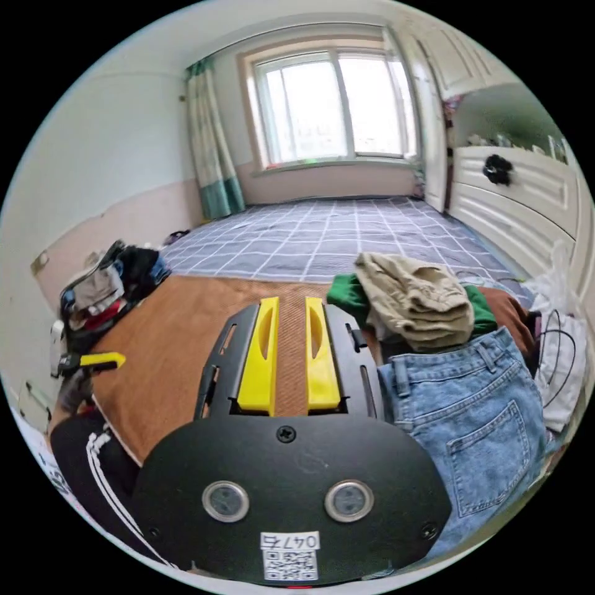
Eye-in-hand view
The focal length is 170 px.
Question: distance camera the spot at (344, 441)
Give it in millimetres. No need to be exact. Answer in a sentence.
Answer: The depth is 42 millimetres.

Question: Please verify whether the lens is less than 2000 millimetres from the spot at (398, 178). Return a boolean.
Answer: true

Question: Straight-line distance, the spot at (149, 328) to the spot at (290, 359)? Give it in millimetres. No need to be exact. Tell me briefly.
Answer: Looks like 489 millimetres.

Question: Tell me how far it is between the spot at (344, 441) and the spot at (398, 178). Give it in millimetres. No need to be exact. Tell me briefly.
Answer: About 1850 millimetres, straight-line.

